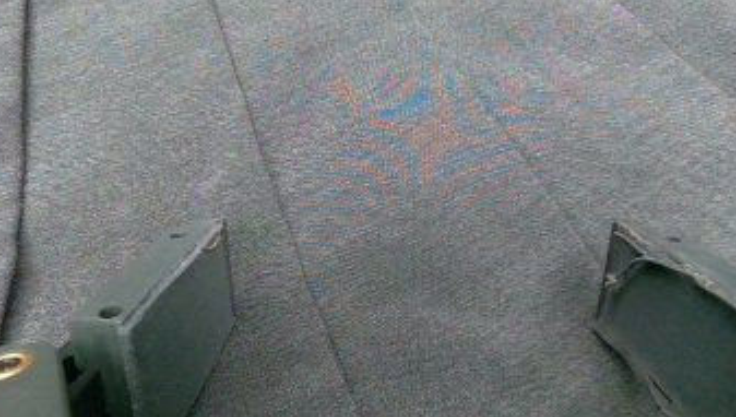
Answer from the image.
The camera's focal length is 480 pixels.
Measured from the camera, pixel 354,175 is 11.7 cm away.
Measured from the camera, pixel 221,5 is 14.9 cm away.
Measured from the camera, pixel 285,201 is 11.5 cm away.
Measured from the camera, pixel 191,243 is 8.0 cm away.
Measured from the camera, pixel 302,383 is 9.3 cm away.
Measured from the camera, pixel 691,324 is 6.7 cm away.
